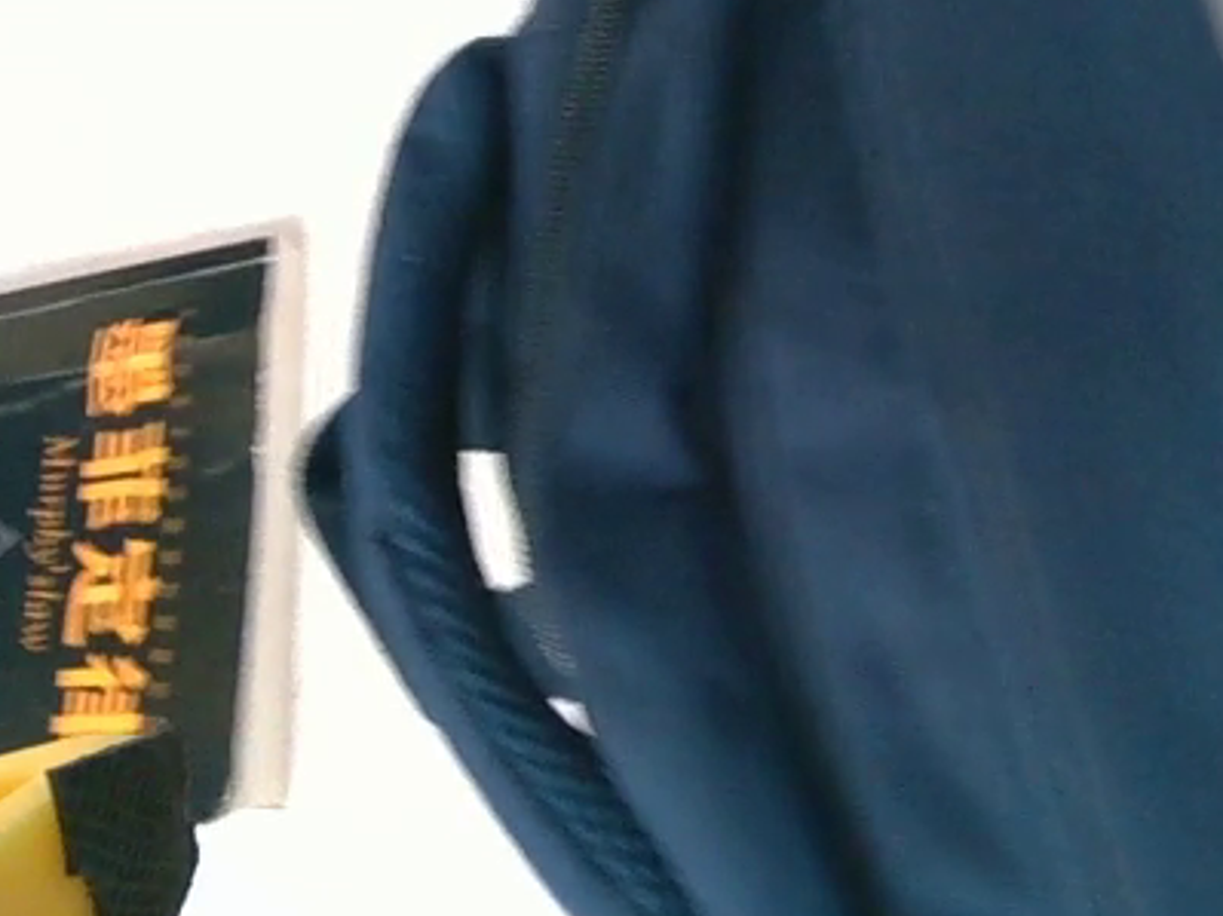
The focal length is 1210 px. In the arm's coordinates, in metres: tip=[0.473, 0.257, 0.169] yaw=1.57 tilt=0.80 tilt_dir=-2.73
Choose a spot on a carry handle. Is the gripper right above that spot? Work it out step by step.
Carry handle: pixel (424, 614)
Going straight down, the gripper lands at: (989, 743)
Offset right in the image ≈ -0.093 m
Offset up in the image ≈ 0.019 m
Image right, in the arm's axes = (cos(yaw), sin(yaw)) = (cos(1.57), sin(1.57)) = (0.001, 1.000)
Image up, in the arm's axes = (-sin(yaw), cos(yaw)) = (-1.000, 0.001)
Move = offset right × image right + offset up × image up = -0.093 × (0.001, 1.000) + 0.019 × (-1.000, 0.001) = (-0.019, -0.093) m
Goal = tip + move = (0.473, 0.257) + (-0.019, -0.093) = (0.454, 0.164) m
Length of the move = √((-0.019)² + (-0.093)²) = 0.095 m
Lined up (within 0.02 m)? 0.095 ≥ 0.02, so no
